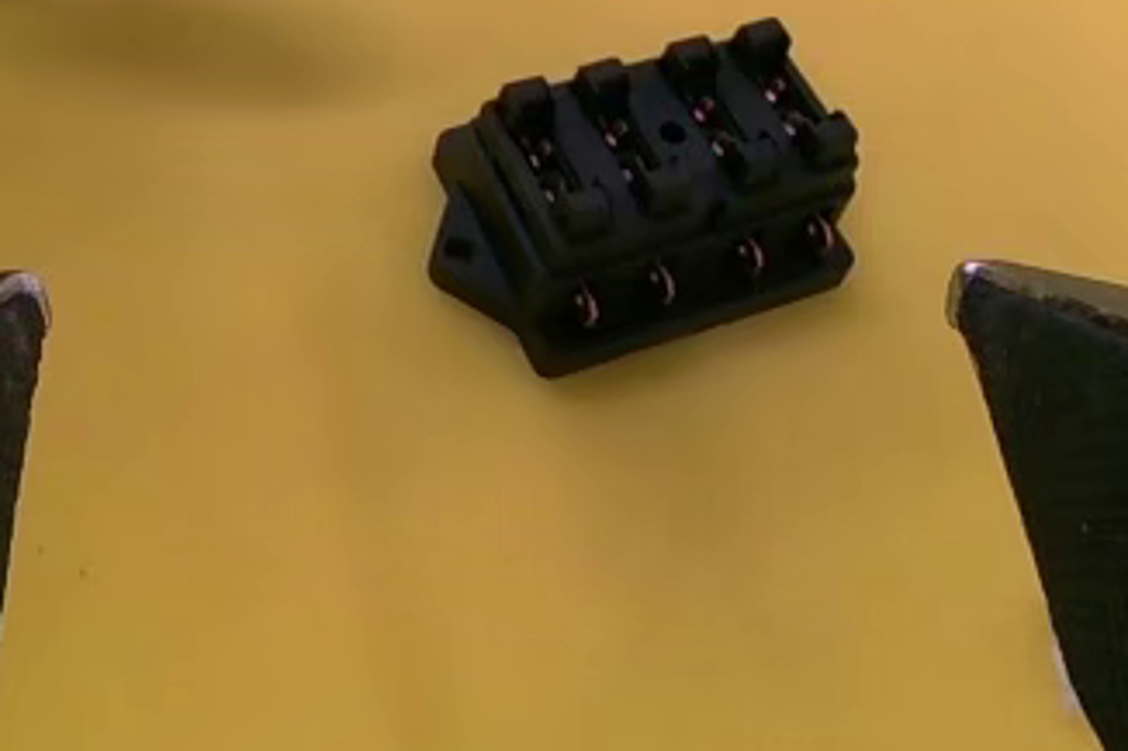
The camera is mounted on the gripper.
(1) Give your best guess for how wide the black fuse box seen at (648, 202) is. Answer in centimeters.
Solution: Roughly 4.8 cm.
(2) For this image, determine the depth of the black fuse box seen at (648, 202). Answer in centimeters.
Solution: Somewhere near 22.2 cm.
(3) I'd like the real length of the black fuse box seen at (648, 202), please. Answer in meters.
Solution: 0.075 m or so.
